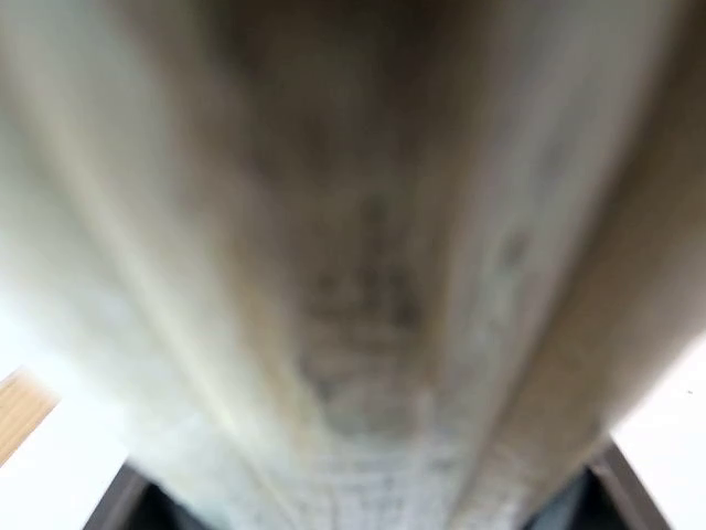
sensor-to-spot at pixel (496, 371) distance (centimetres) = 3.8
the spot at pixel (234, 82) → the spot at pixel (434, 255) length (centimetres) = 2.7
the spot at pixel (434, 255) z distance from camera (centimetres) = 3.5
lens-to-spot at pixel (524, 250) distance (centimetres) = 3.5
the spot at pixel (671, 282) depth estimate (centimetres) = 3.7
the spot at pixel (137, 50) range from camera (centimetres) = 3.6
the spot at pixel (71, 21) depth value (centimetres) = 3.6
